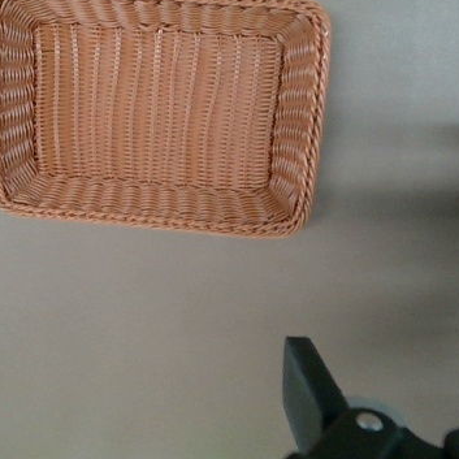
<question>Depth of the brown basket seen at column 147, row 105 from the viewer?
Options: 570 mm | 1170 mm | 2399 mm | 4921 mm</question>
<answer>570 mm</answer>
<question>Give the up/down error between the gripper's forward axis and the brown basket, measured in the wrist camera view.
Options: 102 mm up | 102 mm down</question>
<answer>102 mm up</answer>
